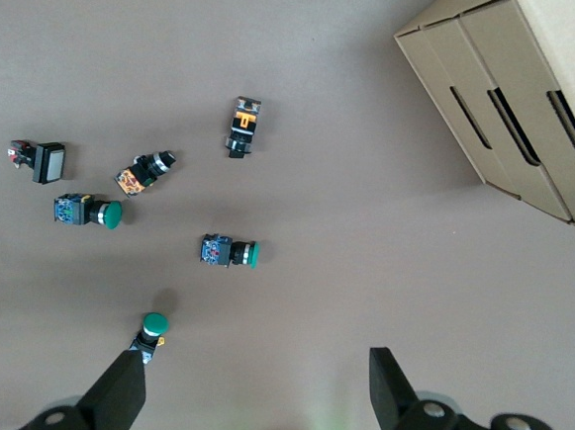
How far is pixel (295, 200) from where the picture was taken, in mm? 538 millimeters.
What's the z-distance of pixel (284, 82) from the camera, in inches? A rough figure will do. 19 inches.
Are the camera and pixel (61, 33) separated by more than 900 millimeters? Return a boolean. False
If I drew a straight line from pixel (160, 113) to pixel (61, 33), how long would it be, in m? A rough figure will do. 0.14 meters.
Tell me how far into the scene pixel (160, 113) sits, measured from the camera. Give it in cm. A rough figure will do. 49 centimeters.
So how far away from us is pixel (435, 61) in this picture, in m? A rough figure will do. 0.41 meters.
